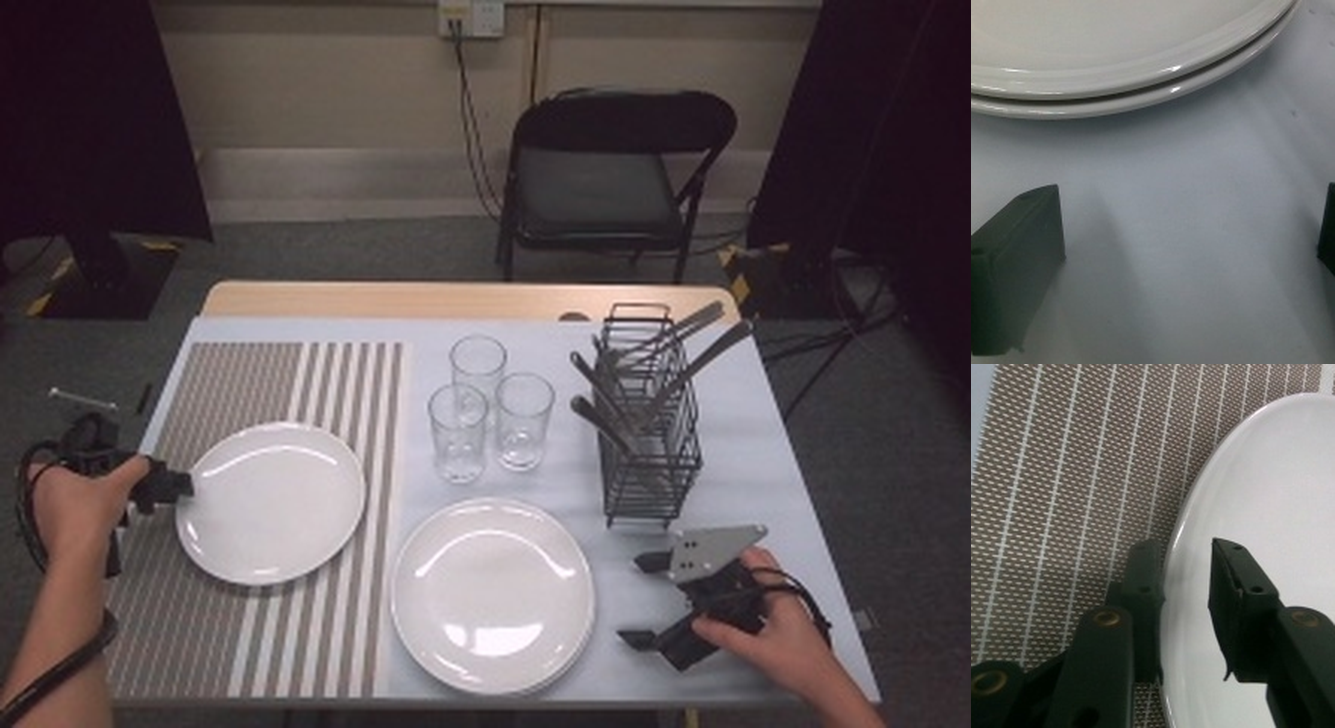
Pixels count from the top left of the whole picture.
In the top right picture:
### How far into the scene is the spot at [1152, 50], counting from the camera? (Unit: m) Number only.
0.138

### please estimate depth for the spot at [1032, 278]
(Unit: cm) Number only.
7.4

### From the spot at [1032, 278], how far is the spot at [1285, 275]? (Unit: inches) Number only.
2.8

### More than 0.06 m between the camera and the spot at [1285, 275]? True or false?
true

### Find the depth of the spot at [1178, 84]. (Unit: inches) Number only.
4.2

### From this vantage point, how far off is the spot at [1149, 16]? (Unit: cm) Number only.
14.4

